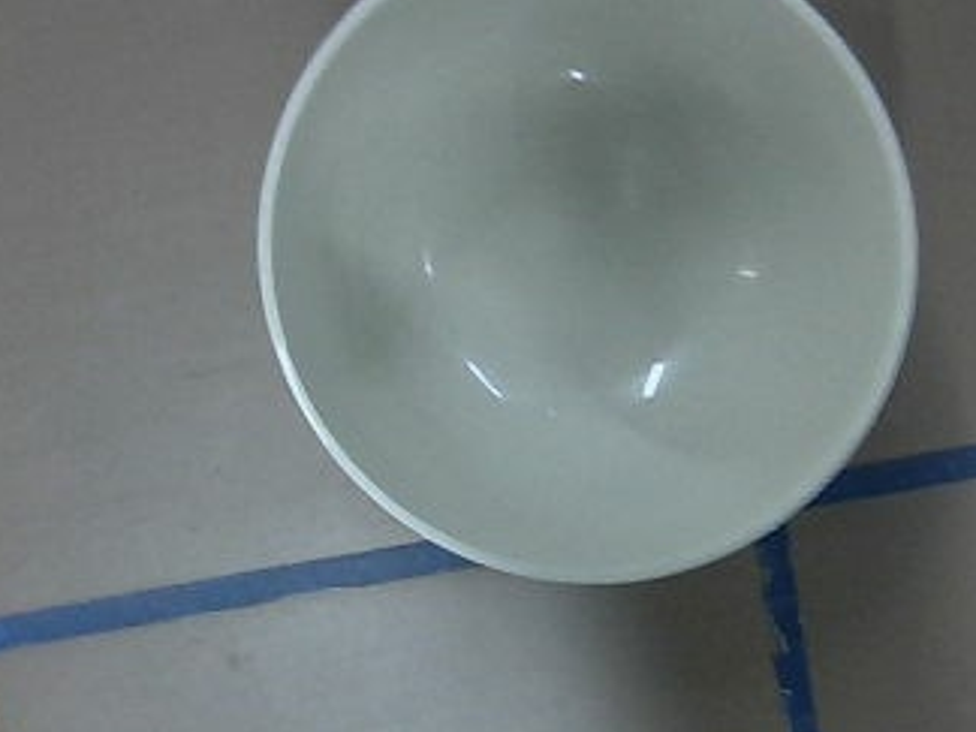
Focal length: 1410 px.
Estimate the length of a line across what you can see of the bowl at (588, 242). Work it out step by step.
Real size ≈ 15.9 cm
Opposite edges: (260, 248), (914, 248)
Size in pixels = 914 − 260 = 654 px
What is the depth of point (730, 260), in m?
0.394
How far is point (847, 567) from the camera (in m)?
0.419
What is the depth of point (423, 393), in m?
0.403
